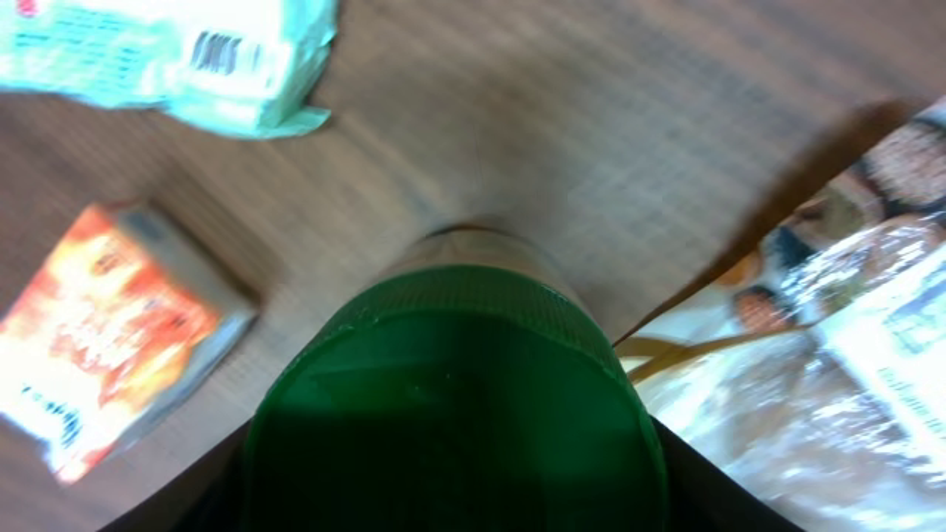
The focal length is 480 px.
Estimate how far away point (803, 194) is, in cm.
13.7
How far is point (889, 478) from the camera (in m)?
0.119
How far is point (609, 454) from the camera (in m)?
0.067
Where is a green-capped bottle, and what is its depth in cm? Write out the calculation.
Pixel: (444, 399)
Opposite edges: (278, 378), (625, 378)
Apparent span = 625 − 278 = 347 px
Physical span ≈ 4.8 cm
Depth = focal length × physical span ÷ apparent span = 480 × 4.8 ÷ 347 = 6.6 cm
